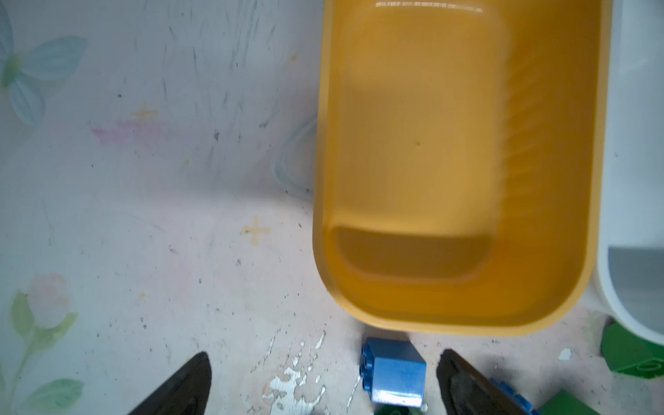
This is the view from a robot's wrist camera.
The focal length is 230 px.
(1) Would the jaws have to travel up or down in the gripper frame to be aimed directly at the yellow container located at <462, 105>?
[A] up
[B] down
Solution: A
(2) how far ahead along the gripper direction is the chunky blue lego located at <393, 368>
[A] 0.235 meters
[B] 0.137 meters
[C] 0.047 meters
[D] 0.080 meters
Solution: C
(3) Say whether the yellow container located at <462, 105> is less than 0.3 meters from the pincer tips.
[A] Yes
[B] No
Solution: A
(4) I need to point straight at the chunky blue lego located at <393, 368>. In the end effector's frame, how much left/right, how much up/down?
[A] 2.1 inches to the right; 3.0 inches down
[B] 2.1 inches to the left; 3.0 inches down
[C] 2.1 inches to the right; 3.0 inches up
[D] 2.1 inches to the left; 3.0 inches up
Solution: A
